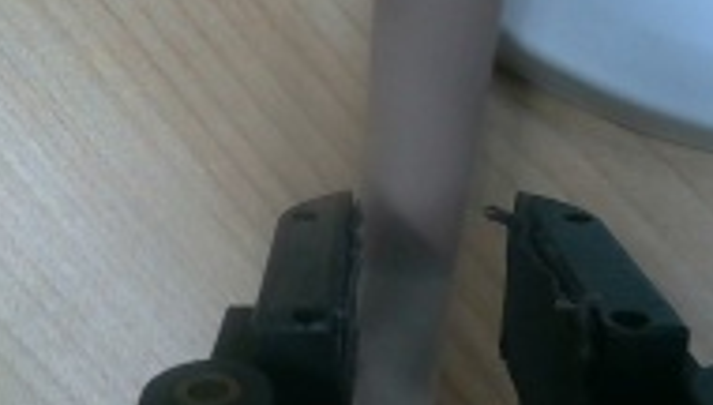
Checking: how far is the handle at pixel column 422, row 61 from my camera right now? -> 103 millimetres
distance from camera to the point at column 628, row 316? -> 76 millimetres
Figure out whether the point at column 602, row 380 or the point at column 227, row 50 is nearer the camera. -> the point at column 602, row 380
what is distance of the point at column 557, row 140 to the camera -> 141 millimetres
